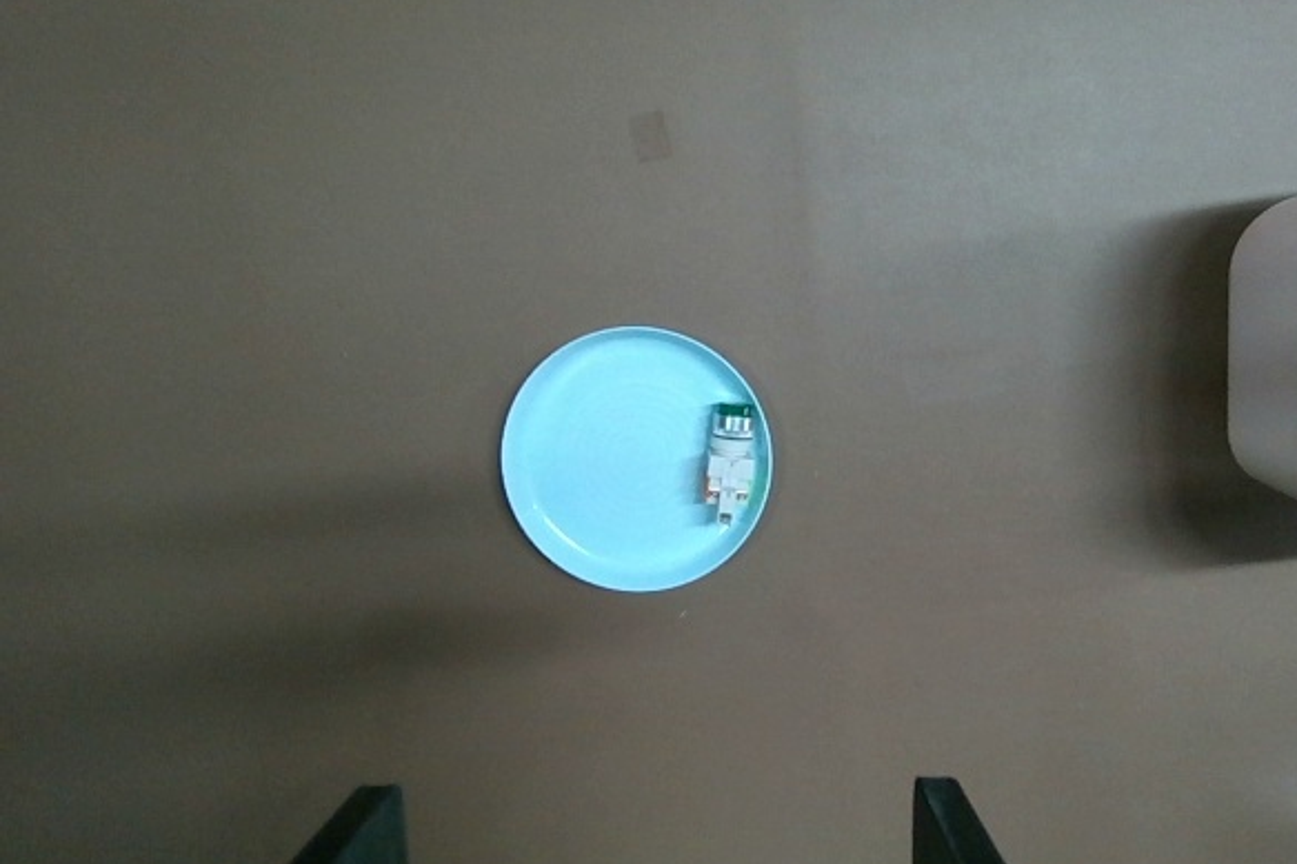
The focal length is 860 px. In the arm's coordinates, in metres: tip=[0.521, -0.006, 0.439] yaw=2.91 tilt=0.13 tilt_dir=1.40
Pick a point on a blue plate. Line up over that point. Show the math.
Blue plate: pixel (589, 491)
Going straight down, the gripper lands at: (697, 426)
Offset right in the image ≈ -0.076 m
Offset up in the image ≈ -0.045 m
Image right, in the arm's axes = (cos(yaw), sin(yaw)) = (cos(2.91), sin(2.91)) = (-0.973, 0.230)
Image up, in the arm's axes = (-sin(yaw), cos(yaw)) = (-0.230, -0.973)
Move = offset right * image right + offset up * image up = -0.076 * (-0.973, 0.230) + (-0.045) * (-0.230, -0.973) = (0.084, 0.026) m
Goal = tip + move = (0.521, -0.006) + (0.084, 0.026) = (0.605, 0.020) m
Distance to move = sqrt(0.084^2 + 0.026^2) = 0.088 m
Already lined up (within 0.02 m)? 0.088 >= 0.02, so no
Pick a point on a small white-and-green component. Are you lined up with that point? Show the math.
Small white-and-green component: pixel (731, 465)
Going straight down, the gripper lands at: (697, 426)
Offset right in the image ≈ 0.023 m
Offset up in the image ≈ -0.021 m
Image right, in the arm's axes = (cos(yaw), sin(yaw)) = (cos(2.91), sin(2.91)) = (-0.973, 0.230)
Image up, in the arm's axes = (-sin(yaw), cos(yaw)) = (-0.230, -0.973)
Move = offset right * image right + offset up * image up = 0.023 * (-0.973, 0.230) + (-0.021) * (-0.230, -0.973) = (-0.018, 0.026) m
Goal = tip + move = (0.521, -0.006) + (-0.018, 0.026) = (0.503, 0.020) m
Distance to move = sqrt((-0.018)^2 + 0.026^2) = 0.032 m
Lined up (within 0.02 m)? 0.032 >= 0.02, so no
